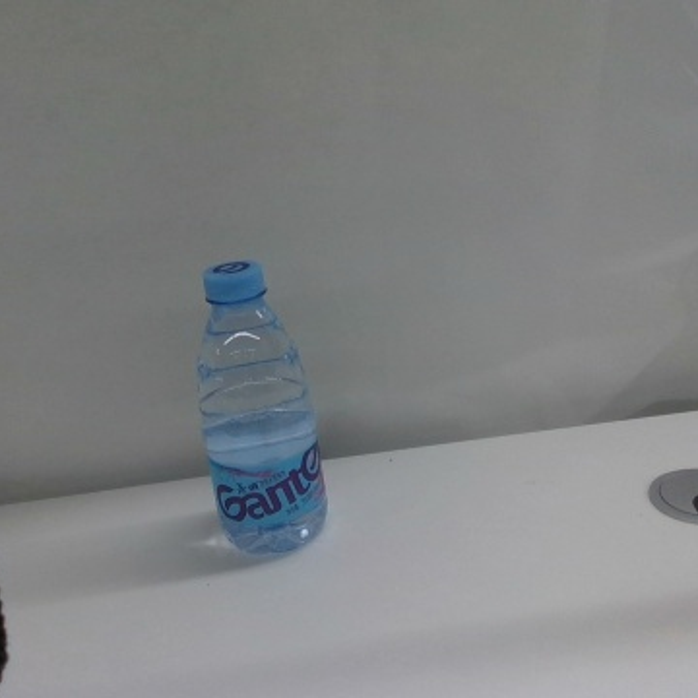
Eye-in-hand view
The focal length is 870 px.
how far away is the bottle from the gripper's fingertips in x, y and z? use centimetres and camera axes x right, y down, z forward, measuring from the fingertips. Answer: (-4.1, 0.2, 36.4)
